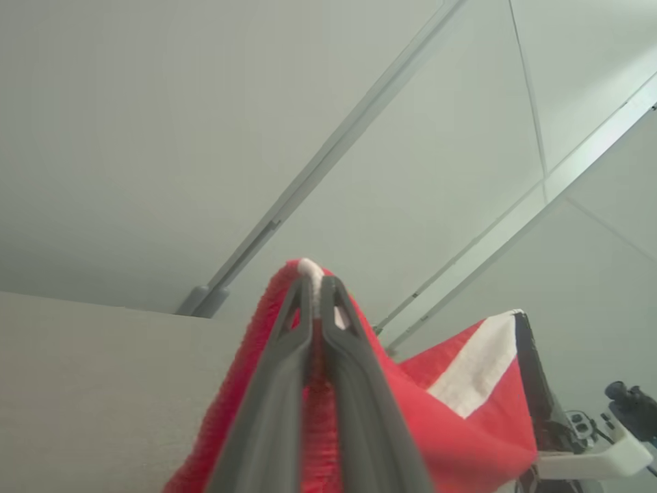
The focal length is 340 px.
Q: Does the camera see the spot at pixel 343,87 from a shorter distance than the spot at pixel 425,336?
A: Yep
Q: What's the range from the camera to the spot at pixel 363,264?
A: 114.0 centimeters
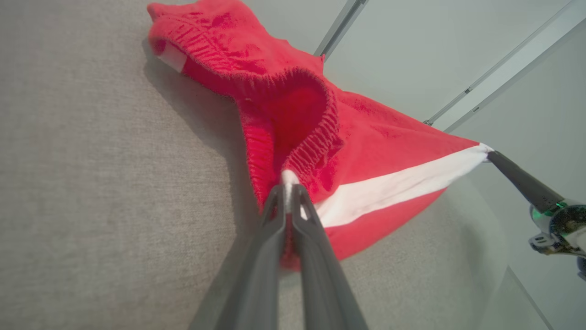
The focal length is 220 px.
Q: Does the camera see the spot at pixel 142,114 from a shorter distance than the spot at pixel 534,122?
A: Yep
Q: What's the range from the camera to the spot at pixel 177,262?
A: 9.8 centimeters
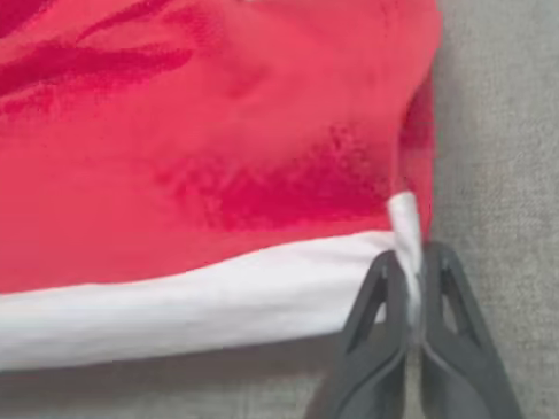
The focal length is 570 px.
Q: Does the camera see the spot at pixel 499,224 from a shorter distance than the spot at pixel 76,295?
A: Yep
Q: What's the range from the camera to the spot at pixel 17,286?
A: 16.9 centimeters
